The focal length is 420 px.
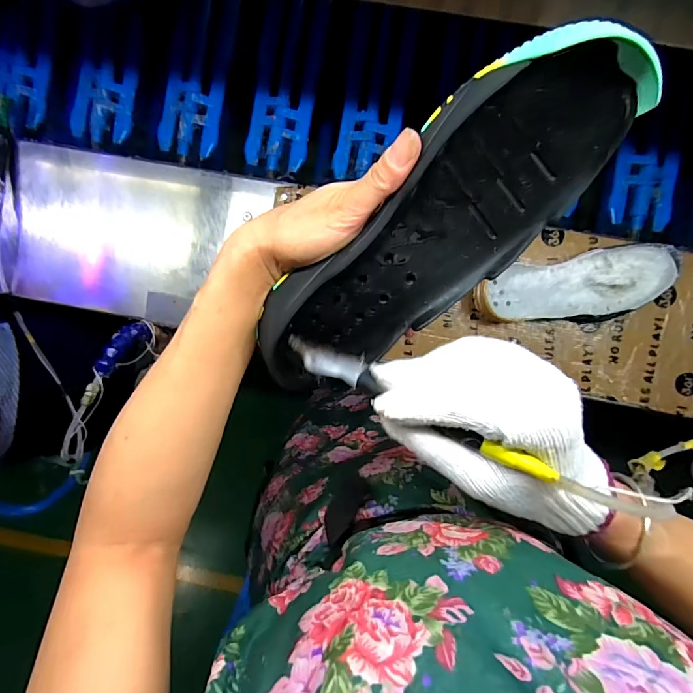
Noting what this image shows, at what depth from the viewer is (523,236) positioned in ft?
0.872

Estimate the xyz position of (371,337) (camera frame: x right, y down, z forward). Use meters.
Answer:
(0.019, -0.006, 0.311)

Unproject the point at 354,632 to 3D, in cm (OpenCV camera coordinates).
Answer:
(0.3, 12.3, 18.1)

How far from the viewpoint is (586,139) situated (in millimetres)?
226

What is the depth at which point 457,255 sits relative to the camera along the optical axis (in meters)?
0.276

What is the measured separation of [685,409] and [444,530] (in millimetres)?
572

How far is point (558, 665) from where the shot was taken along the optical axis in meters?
0.164

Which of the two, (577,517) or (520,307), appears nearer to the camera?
(577,517)

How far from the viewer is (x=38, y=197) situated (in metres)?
0.637

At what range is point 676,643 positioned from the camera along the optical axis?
17.7cm

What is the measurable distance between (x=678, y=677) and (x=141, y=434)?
288 millimetres

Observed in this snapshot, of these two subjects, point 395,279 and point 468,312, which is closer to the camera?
point 395,279

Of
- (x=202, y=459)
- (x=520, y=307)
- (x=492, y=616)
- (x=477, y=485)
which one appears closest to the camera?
(x=492, y=616)

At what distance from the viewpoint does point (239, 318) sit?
0.897 ft

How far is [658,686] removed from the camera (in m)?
0.159

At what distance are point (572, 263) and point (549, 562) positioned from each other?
48.0cm

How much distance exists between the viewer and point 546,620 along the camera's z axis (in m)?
0.181

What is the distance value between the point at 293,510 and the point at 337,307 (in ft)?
0.806

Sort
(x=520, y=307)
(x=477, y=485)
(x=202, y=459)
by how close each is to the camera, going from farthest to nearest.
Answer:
(x=520, y=307)
(x=202, y=459)
(x=477, y=485)

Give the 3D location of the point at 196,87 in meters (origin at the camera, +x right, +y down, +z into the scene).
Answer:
(-0.234, -0.404, 0.656)

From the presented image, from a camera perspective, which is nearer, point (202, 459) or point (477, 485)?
point (477, 485)

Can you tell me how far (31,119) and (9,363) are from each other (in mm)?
404

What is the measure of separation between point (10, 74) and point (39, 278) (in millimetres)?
328
